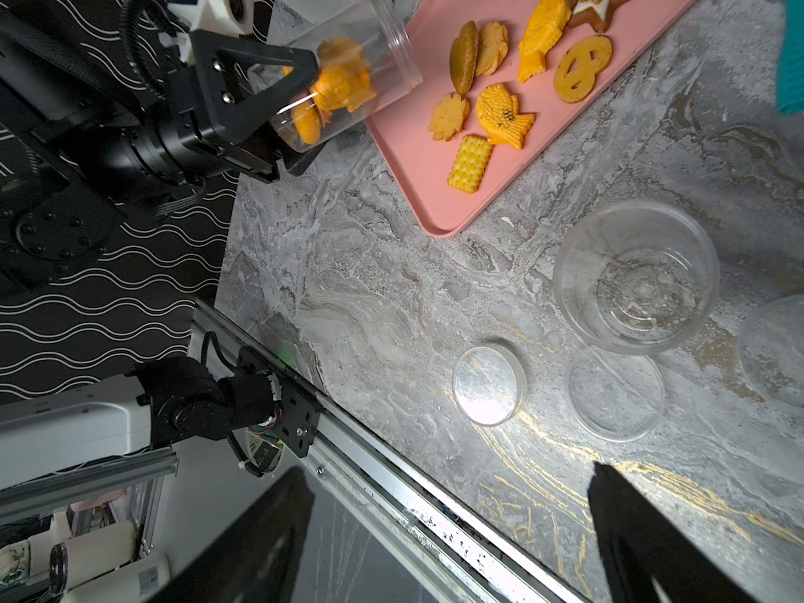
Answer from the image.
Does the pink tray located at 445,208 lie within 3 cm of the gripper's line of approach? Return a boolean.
True

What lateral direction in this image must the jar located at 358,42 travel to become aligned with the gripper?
Right.

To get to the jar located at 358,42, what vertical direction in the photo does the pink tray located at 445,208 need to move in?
Up.

